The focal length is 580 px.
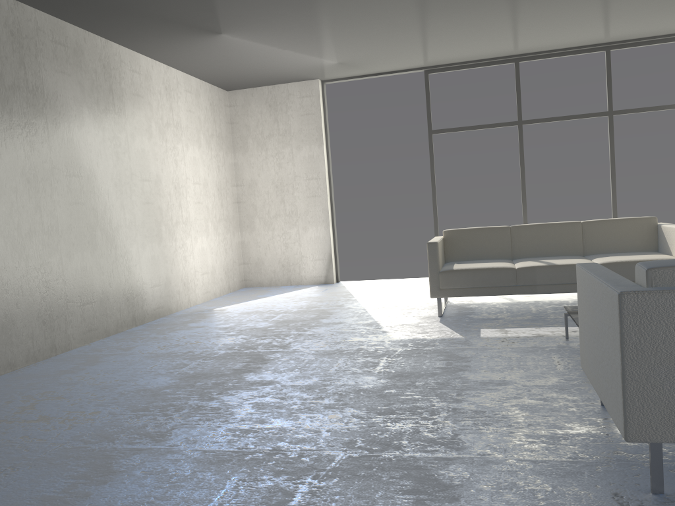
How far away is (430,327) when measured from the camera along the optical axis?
13.9ft

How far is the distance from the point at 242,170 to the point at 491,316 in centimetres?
408

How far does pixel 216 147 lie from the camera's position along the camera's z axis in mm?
6966

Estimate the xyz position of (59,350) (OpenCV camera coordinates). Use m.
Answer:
(-2.02, 0.71, 4.25)

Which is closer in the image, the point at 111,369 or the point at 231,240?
the point at 111,369

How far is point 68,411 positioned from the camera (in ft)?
9.45

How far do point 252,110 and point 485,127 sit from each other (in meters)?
2.84

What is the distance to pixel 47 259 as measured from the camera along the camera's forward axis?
4186 mm

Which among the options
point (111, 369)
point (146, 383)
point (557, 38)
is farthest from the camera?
point (557, 38)

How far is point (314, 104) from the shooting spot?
7.10 meters

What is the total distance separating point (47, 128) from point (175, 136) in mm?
1858

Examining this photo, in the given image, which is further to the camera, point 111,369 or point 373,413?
point 111,369

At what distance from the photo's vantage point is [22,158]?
158 inches

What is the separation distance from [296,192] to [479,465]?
559cm

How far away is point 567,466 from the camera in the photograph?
6.23 ft

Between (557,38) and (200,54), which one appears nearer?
(200,54)

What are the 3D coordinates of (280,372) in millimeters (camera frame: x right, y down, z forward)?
(-322, 676, 3303)

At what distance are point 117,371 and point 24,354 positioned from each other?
0.80 metres

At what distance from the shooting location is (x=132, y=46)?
5253 millimetres

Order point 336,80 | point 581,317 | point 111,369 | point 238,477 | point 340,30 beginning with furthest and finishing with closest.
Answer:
point 336,80
point 340,30
point 111,369
point 581,317
point 238,477

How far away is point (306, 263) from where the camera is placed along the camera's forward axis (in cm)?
730

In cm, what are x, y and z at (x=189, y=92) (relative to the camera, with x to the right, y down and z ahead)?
(-162, -175, 639)

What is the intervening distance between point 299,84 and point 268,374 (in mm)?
4723
